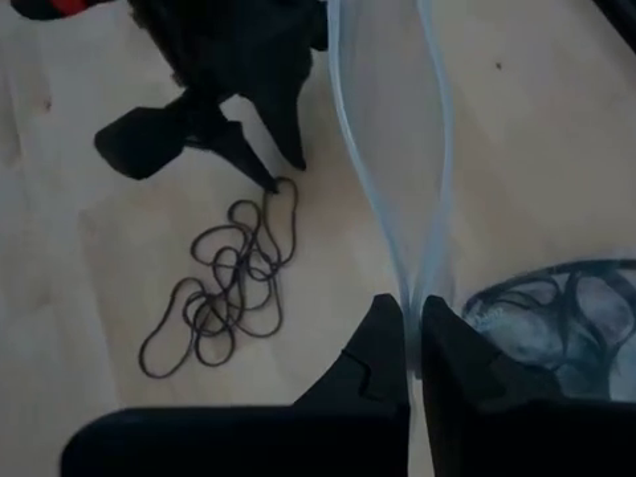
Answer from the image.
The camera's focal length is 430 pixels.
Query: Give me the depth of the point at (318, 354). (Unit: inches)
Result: 12.3
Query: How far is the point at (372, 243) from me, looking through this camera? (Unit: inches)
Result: 12.7
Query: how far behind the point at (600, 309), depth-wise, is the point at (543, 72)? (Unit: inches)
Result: 3.1
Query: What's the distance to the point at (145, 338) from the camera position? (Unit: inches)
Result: 14.1
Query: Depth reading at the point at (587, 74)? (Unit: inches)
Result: 12.1
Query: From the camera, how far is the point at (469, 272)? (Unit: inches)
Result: 11.7
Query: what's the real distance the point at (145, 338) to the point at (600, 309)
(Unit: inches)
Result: 13.0
